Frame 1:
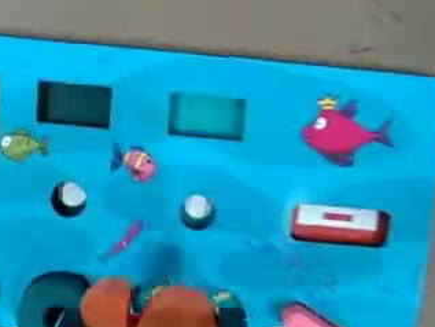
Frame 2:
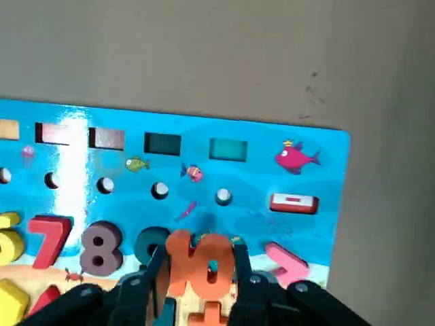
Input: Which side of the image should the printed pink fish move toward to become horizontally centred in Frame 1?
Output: left
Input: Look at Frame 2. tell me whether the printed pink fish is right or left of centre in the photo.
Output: right
